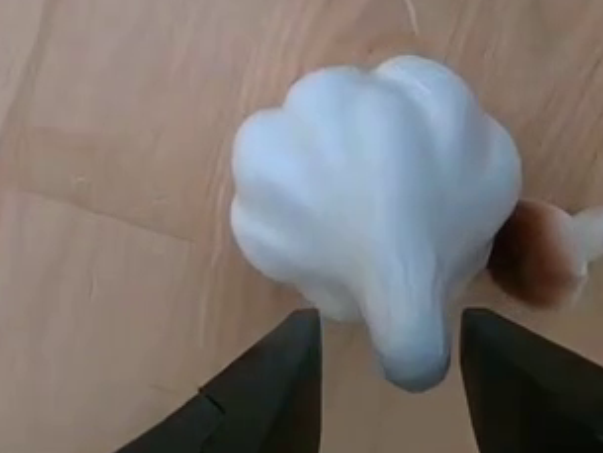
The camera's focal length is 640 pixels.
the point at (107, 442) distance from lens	16.6 centimetres.
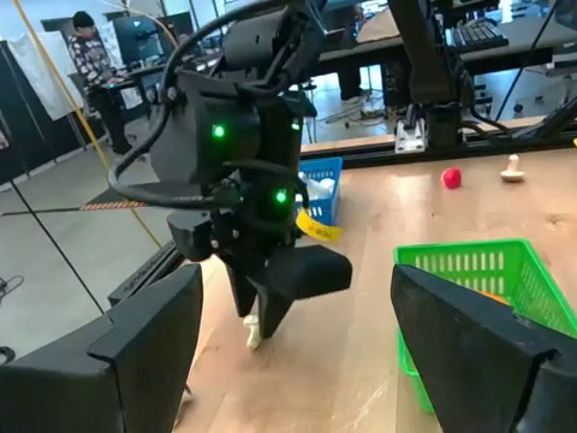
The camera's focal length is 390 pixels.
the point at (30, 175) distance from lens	476.2 centimetres.
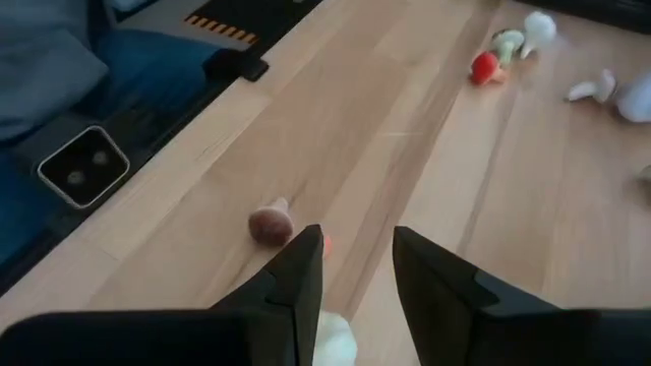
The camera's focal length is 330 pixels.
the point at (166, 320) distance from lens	3.5 centimetres.
